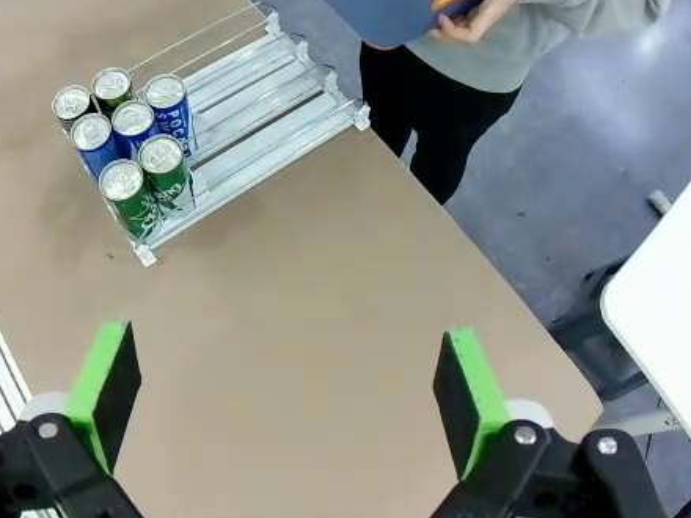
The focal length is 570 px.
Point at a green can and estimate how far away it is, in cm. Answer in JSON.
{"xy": [126, 190], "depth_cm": 61.9}
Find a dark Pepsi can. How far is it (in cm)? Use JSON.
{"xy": [164, 90], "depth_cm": 68.1}
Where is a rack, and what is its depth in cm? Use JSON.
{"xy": [266, 104], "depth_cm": 83.1}
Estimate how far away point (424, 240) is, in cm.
74.1
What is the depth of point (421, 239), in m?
0.741
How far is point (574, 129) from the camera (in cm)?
187.5
